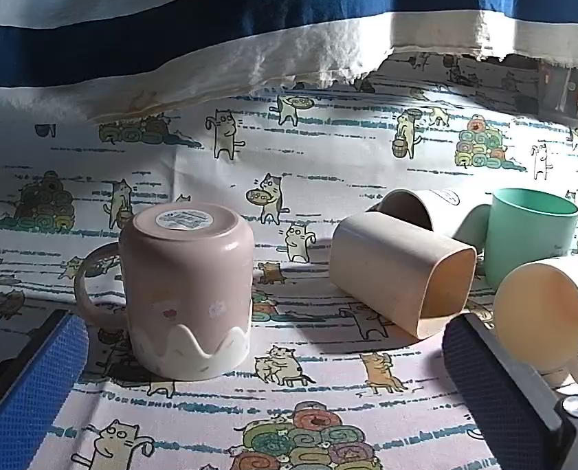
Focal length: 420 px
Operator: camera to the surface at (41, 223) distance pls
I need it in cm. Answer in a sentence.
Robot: The estimated depth of the surface at (41, 223) from the camera is 40.0 cm.
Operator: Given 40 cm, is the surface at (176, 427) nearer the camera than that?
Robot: yes
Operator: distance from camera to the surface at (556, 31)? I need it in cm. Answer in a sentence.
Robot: Along the camera's viewing axis, the surface at (556, 31) is 40.6 cm out.
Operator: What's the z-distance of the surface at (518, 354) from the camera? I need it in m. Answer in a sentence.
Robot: The distance between the lens and the surface at (518, 354) is 0.266 m.
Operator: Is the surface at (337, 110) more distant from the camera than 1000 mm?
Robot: no
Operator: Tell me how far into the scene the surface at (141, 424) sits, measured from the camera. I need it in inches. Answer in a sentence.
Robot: From the lens, the surface at (141, 424) is about 8.2 in away.
